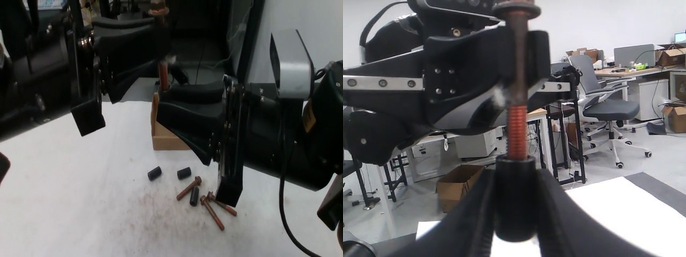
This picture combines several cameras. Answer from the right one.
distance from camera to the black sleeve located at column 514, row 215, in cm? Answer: The depth is 10.6 centimetres.
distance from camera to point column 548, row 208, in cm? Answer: The depth is 8.8 centimetres.
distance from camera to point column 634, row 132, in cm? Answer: The depth is 323.0 centimetres.
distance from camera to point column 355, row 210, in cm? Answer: The depth is 239.5 centimetres.
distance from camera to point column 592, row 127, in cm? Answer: The depth is 340.5 centimetres.
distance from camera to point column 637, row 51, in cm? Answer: The depth is 346.3 centimetres.
